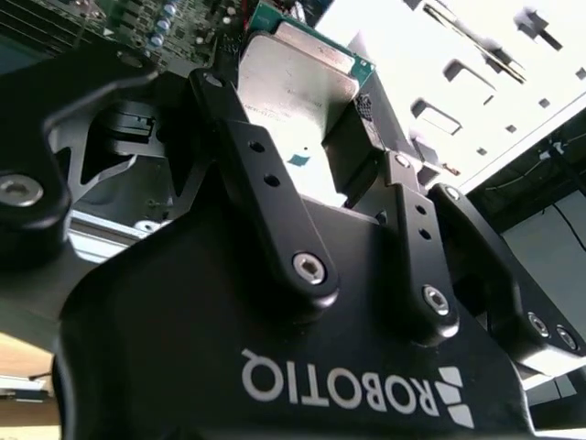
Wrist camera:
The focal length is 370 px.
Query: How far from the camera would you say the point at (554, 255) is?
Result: 1294 mm
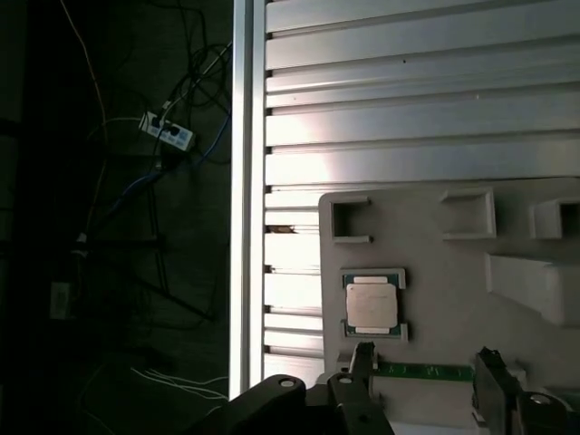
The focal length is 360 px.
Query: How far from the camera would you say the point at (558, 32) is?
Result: 283 mm
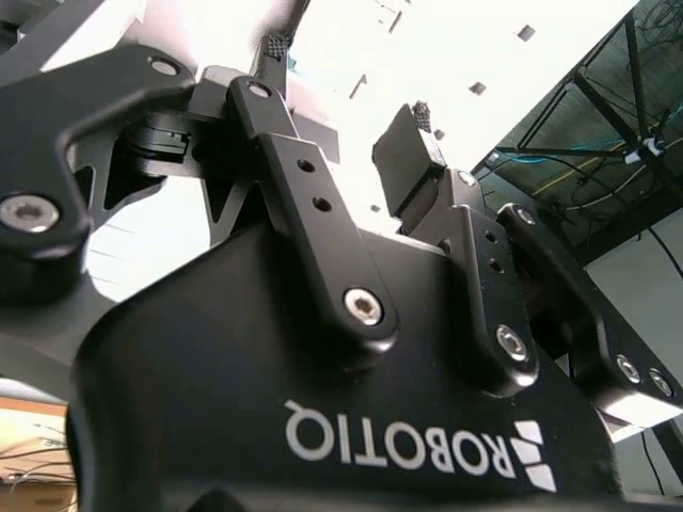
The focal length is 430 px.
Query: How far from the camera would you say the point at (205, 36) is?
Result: 238 mm
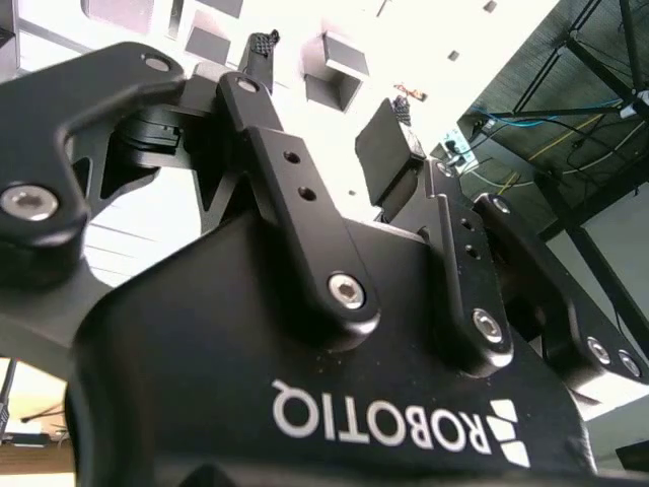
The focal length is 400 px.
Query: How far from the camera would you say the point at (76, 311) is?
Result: 65 mm
